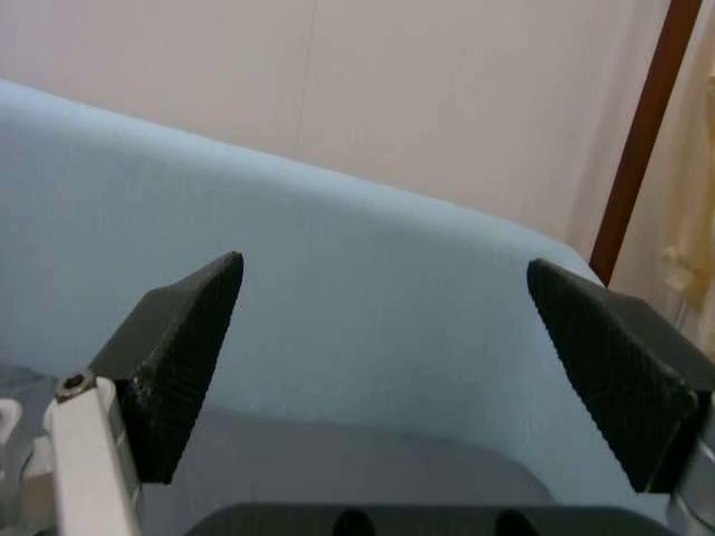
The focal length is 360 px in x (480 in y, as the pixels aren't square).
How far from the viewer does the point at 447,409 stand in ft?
2.653

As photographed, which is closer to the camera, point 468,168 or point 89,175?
point 89,175

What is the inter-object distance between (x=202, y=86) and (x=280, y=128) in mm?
161

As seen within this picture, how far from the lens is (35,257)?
0.608m

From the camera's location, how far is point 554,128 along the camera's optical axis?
0.834 meters

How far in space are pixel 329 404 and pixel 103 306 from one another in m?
0.443

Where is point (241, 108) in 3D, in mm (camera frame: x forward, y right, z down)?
(737, -229, -248)

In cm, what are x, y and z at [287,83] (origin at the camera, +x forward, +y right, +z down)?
(74.3, -13.7, -28.9)

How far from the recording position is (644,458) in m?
0.083

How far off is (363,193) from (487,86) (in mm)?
346

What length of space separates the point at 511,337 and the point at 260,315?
1.750 feet

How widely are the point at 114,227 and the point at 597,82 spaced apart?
3.370 feet

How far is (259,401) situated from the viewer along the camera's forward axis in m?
0.739

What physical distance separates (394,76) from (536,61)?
12.64 inches

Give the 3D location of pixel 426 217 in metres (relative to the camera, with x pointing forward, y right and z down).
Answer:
(0.732, 0.145, -0.081)

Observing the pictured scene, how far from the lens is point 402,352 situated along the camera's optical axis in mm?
765

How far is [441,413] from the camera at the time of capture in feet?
2.653

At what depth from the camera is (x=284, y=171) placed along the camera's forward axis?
677 mm

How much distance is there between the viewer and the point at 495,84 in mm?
796
